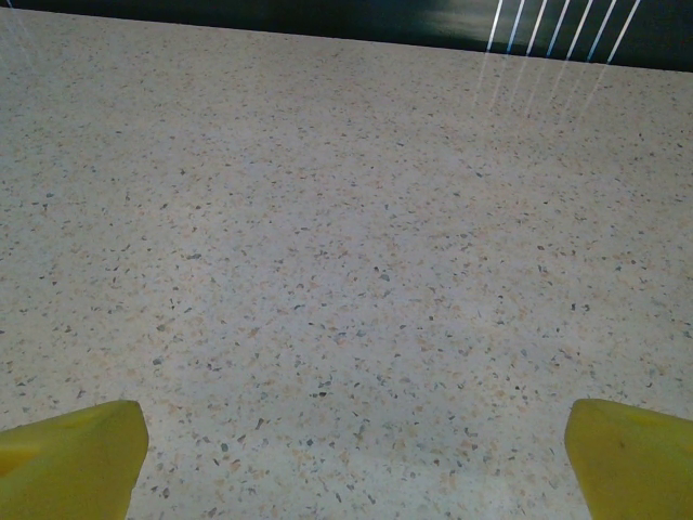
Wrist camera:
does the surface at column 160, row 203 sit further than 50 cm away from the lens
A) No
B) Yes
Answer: A)
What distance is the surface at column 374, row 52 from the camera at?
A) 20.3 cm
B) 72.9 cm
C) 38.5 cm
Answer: C)
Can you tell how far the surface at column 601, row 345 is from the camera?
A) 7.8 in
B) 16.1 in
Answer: A)
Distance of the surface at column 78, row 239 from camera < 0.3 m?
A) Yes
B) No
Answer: A)
